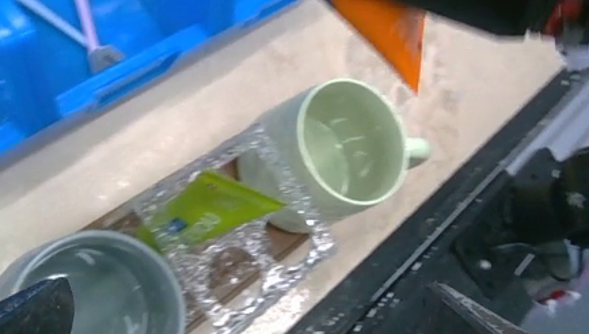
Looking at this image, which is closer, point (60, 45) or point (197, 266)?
point (197, 266)

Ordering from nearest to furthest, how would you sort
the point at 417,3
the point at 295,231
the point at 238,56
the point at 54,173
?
the point at 417,3 < the point at 295,231 < the point at 54,173 < the point at 238,56

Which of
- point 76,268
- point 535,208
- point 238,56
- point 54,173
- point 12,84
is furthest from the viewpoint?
point 535,208

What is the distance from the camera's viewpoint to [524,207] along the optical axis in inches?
23.23

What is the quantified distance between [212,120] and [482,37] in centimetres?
36.5

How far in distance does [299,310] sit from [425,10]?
327 millimetres

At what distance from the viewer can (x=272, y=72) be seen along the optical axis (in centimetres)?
52.6

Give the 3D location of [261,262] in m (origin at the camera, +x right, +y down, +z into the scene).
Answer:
(-0.021, 0.059, 0.356)

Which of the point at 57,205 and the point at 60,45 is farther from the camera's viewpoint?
the point at 60,45

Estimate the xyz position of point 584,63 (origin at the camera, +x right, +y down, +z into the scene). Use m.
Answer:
(0.383, -0.137, 0.794)

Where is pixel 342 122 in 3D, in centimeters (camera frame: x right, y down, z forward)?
(3.7, -3.4, 46.3)

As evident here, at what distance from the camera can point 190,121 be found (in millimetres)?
473

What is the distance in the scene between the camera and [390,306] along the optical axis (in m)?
0.52

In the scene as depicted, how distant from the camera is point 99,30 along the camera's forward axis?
0.45m

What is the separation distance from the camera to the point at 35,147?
407 millimetres

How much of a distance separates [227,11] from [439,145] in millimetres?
280

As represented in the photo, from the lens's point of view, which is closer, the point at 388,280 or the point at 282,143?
the point at 282,143

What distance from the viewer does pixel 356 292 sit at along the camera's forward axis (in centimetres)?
51.5

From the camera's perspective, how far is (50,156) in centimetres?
41.0

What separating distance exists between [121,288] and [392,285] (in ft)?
0.88

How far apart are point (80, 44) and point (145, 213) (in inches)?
7.10

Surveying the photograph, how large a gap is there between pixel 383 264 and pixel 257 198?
0.916ft

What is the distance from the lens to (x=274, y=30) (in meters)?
0.54
